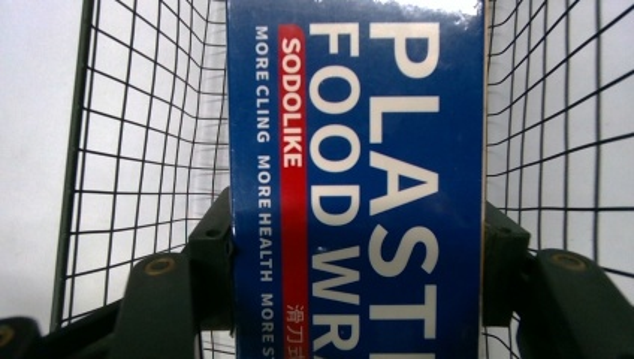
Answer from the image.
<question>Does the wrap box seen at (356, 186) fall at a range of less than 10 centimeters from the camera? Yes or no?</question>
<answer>Yes</answer>
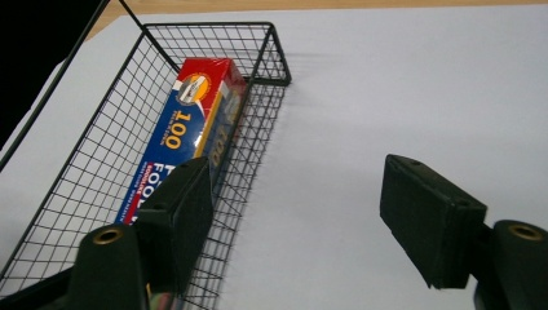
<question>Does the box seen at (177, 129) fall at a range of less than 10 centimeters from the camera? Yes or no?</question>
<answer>No</answer>
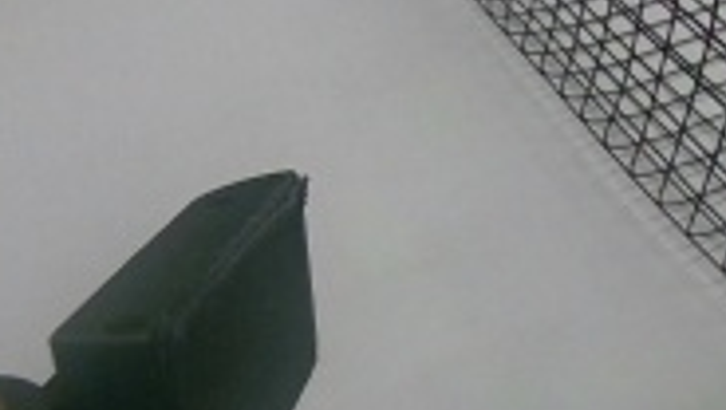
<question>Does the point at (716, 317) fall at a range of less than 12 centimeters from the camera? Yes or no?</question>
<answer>No</answer>
